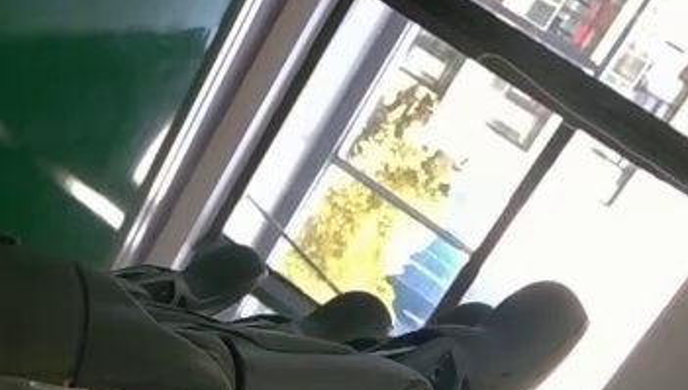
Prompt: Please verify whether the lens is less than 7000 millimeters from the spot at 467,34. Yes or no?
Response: Yes.

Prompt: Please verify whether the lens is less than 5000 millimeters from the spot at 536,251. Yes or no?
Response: Yes.

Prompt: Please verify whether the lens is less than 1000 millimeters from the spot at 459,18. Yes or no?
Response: No.

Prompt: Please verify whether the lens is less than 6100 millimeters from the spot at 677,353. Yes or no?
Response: Yes.

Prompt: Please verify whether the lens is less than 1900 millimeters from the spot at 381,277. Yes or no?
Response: No.

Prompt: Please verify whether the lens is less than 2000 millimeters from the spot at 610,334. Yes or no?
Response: No.

